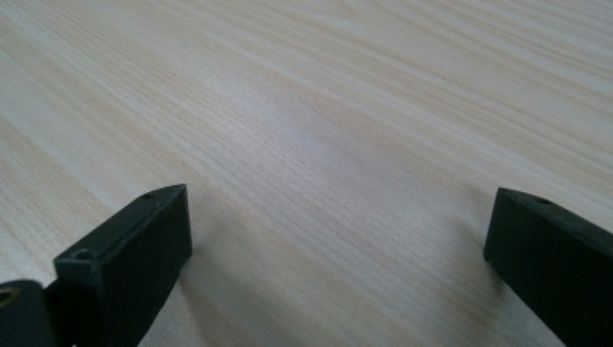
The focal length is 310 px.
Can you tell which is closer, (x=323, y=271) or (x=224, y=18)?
(x=323, y=271)

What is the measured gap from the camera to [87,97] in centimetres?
12.8

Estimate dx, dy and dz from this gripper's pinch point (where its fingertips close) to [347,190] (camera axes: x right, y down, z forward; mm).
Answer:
(6, -3, -4)

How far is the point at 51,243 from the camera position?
10.0cm

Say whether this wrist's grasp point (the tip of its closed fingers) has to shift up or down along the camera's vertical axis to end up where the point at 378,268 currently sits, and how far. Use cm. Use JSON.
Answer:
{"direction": "down", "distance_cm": 2.1}

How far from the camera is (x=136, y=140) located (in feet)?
0.39

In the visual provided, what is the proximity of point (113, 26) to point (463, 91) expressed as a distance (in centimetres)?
16.1

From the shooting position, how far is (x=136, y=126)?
0.12 meters

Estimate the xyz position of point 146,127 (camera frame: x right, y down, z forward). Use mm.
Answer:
(-61, -18, 121)

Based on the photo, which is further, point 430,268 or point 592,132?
point 592,132

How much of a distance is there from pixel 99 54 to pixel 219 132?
0.07 m

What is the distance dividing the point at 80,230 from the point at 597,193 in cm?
17.5

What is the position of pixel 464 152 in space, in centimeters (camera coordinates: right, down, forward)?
(5.9, -0.8, 11.5)

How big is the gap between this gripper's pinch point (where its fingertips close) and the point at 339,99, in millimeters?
41

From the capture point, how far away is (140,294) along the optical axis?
0.202 ft

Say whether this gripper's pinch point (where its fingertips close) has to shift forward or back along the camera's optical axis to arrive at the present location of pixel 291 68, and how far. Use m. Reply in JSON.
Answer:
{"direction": "forward", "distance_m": 0.022}

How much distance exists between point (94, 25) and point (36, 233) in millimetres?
102

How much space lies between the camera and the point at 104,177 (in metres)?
0.11

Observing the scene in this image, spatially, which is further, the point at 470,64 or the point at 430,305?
the point at 470,64

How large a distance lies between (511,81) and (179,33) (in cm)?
14.7

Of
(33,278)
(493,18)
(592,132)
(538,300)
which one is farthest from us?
(493,18)

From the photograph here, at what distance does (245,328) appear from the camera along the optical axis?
8.9 centimetres

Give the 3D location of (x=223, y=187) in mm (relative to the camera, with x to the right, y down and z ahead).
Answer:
(-28, 4, 109)

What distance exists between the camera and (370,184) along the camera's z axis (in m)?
0.11

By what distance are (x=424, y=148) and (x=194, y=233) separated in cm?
8.6

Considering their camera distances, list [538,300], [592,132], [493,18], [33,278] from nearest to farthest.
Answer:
[538,300]
[33,278]
[592,132]
[493,18]

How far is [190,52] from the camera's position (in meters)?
0.14
